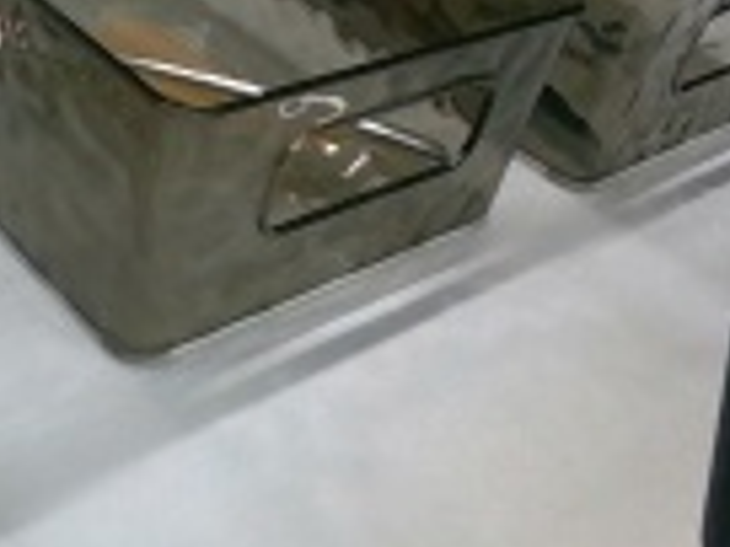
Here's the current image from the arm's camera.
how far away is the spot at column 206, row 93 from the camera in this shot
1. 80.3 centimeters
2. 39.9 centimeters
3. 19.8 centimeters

2.

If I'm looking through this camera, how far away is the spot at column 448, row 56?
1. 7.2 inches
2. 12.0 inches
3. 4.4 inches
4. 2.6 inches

2.

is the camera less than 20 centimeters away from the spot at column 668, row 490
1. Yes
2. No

2.

